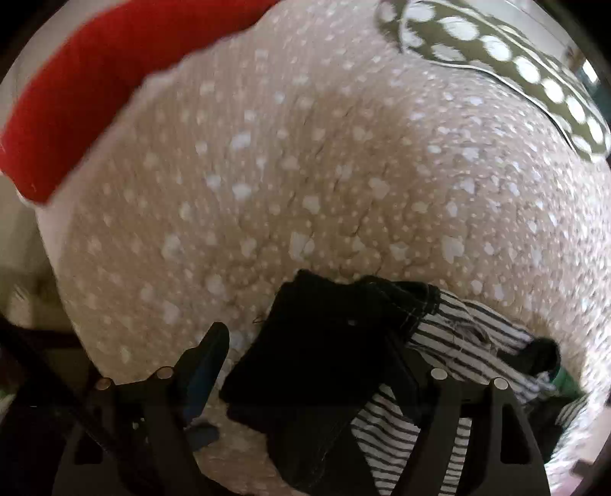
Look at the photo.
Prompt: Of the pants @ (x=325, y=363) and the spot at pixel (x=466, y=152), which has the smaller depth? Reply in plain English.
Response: Between the pants @ (x=325, y=363) and the spot at pixel (x=466, y=152), the one more in the foreground is the pants @ (x=325, y=363).

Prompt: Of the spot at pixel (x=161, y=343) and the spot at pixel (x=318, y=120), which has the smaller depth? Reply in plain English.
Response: Between the spot at pixel (x=161, y=343) and the spot at pixel (x=318, y=120), the one more in the foreground is the spot at pixel (x=161, y=343).

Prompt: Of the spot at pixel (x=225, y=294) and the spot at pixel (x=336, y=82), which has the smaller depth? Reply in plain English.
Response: Between the spot at pixel (x=225, y=294) and the spot at pixel (x=336, y=82), the one more in the foreground is the spot at pixel (x=225, y=294).

